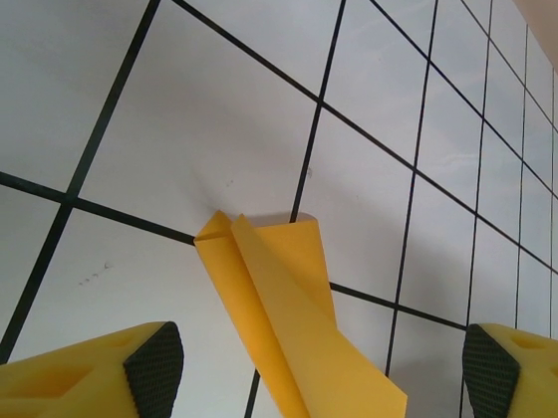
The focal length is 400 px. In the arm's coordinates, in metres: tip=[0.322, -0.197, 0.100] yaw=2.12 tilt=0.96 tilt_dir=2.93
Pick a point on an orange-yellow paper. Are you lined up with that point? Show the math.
Orange-yellow paper: at (269, 275)
Where the gripper would land if it went straight down: (162, 309)
Offset right in the image: about 0.038 m
Offset up in the image: about 0.013 m
Image right, in the arm's axes = (cos(yaw), sin(yaw)) = (cos(2.12), sin(2.12)) = (-0.522, 0.853)
Image up, in the arm's axes = (-sin(yaw), cos(yaw)) = (-0.853, -0.522)
Move = offset right * image right + offset up * image up = 0.038 * (-0.522, 0.853) + 0.013 * (-0.853, -0.522) = (-0.031, 0.026) m
Target = tip + move = (0.322, -0.197) + (-0.031, 0.026) = (0.291, -0.171) m
Length of the move = sqrt((-0.031)^2 + 0.026^2) = 0.040 m
Lined up (within 0.02 m)? 0.040 >= 0.02, so no
